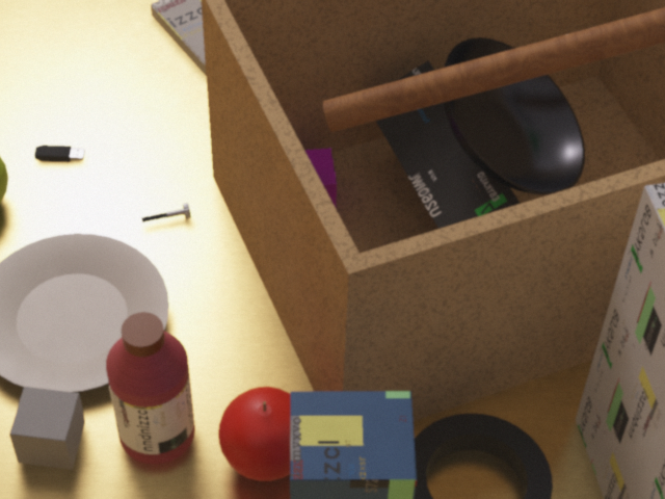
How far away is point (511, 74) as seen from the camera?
105.4cm

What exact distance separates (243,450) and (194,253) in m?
0.237

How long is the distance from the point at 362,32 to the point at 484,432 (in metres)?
0.351

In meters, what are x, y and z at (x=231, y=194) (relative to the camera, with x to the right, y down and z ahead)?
(-0.087, -0.047, 1.212)

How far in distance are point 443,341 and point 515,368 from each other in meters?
0.102

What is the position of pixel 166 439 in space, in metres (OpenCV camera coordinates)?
(-0.125, 0.143, 1.058)

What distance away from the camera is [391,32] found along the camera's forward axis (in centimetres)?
119.7

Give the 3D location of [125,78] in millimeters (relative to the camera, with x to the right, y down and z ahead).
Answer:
(-198, -163, 1343)

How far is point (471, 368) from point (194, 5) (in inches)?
20.12

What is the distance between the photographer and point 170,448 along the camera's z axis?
107.0 centimetres

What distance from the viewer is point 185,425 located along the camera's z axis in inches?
41.91

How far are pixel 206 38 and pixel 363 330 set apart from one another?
0.294 meters

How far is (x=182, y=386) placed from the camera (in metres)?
1.024

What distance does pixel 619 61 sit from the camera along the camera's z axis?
1306 millimetres

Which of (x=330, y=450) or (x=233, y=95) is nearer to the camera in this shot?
(x=330, y=450)

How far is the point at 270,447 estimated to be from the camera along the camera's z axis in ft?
3.376

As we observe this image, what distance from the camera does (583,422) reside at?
109.5cm

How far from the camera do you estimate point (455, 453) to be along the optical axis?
3.589 feet

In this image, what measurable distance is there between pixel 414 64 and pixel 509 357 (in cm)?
29.3
